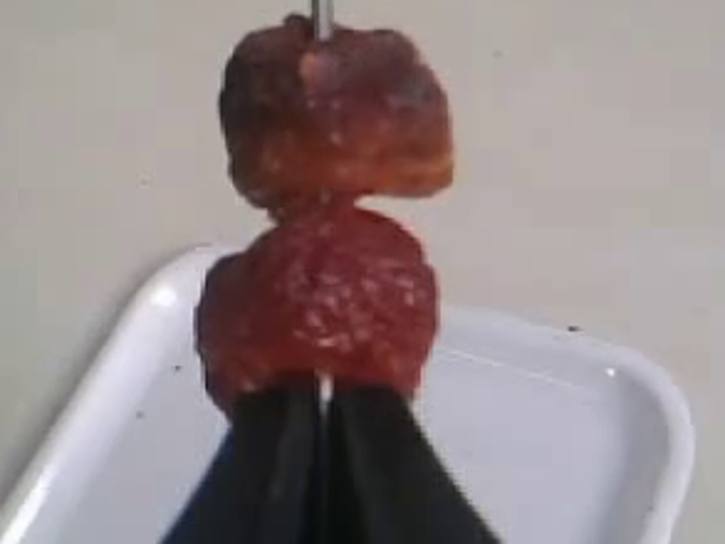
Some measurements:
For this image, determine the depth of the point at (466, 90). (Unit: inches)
17.3 in or so.
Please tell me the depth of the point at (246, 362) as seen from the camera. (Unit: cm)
Roughly 11.4 cm from the viewpoint.
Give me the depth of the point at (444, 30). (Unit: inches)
18.1 in from the camera.
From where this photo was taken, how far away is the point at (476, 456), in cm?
I'd estimate 35.8 cm.
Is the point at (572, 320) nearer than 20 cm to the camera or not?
no
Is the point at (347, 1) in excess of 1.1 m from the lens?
no
